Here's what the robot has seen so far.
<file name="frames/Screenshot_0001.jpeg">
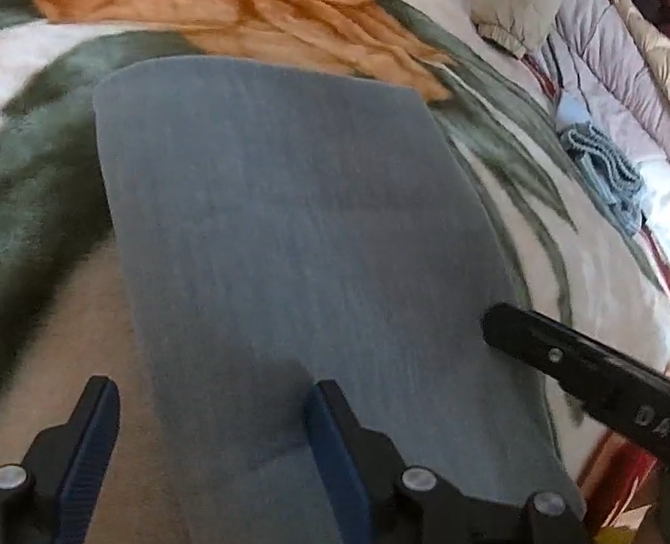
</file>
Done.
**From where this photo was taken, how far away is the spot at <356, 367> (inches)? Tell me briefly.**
6 inches.

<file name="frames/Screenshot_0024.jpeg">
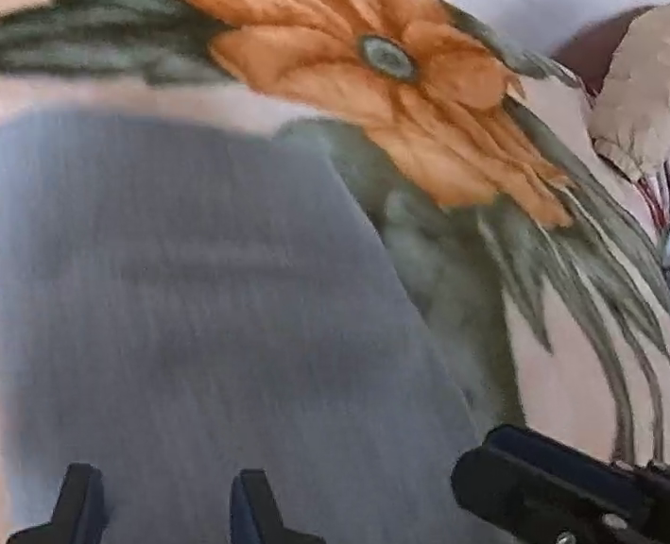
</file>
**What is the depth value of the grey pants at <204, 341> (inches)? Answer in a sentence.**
It's about 7 inches away.

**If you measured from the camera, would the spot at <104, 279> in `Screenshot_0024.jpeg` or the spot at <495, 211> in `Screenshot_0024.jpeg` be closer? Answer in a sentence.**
Pretty sure it's the spot at <104, 279> in `Screenshot_0024.jpeg`.

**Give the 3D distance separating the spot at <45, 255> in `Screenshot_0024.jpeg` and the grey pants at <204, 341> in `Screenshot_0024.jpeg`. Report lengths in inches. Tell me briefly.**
Straight line: 2 inches.

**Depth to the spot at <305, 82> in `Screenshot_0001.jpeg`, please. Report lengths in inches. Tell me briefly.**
8 inches, roughly.

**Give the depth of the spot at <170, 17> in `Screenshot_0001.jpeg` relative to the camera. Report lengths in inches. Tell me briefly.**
Somewhere near 12 inches.

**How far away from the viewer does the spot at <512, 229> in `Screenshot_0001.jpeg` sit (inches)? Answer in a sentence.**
The spot at <512, 229> in `Screenshot_0001.jpeg` sits about 12 inches away.

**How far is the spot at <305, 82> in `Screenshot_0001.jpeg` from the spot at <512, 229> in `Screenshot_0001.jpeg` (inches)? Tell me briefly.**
Best guess: 7 inches.

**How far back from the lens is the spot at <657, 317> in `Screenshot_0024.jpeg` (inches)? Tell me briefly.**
Roughly 20 inches from the viewpoint.

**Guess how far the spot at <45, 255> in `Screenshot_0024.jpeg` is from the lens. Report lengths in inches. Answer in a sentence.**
It's about 6 inches away.

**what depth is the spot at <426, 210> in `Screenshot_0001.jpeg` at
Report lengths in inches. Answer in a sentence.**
I'd say 8 inches.

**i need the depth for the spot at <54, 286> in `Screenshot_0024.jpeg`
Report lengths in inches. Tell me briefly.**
Approximately 6 inches.

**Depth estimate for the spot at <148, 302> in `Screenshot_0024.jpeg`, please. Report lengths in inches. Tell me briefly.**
Approximately 6 inches.

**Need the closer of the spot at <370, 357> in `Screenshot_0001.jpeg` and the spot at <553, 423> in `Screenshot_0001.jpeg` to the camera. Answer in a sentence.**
Pretty sure it's the spot at <370, 357> in `Screenshot_0001.jpeg`.

